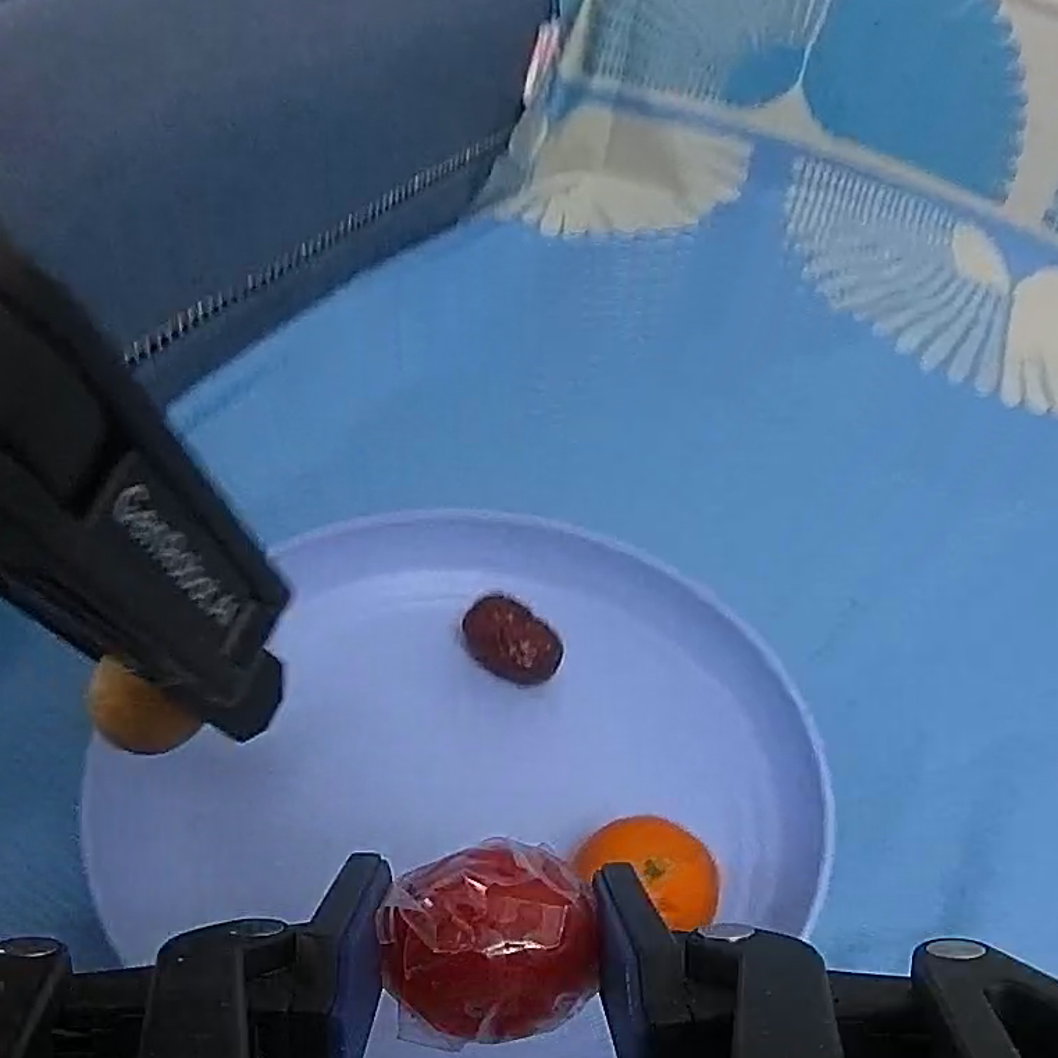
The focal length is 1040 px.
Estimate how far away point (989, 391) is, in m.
0.451
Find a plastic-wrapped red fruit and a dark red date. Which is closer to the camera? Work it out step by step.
Plastic-wrapped red fruit: pixel (490, 944), depth ≈ 12.3 cm
Dark red date: pixel (509, 640), depth ≈ 31.4 cm
Comparison: 12.3 < 31.4
Answer: plastic-wrapped red fruit
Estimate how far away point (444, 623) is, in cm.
33.2
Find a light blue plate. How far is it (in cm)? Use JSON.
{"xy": [723, 666], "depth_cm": 31.0}
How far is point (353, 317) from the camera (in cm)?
44.8
